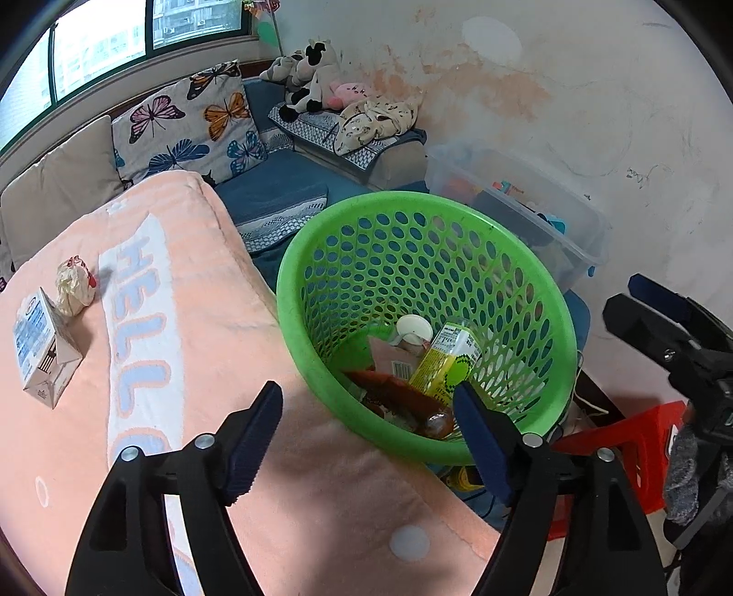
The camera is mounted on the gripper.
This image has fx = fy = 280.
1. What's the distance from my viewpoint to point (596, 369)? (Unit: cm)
72.9 centimetres
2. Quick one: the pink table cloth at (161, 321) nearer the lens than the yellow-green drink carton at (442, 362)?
yes
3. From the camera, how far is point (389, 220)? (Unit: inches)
11.7 inches
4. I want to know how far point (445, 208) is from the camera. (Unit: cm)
29.6 centimetres
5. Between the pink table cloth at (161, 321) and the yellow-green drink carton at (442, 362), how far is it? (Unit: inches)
11.2 inches
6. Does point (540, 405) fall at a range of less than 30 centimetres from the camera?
yes
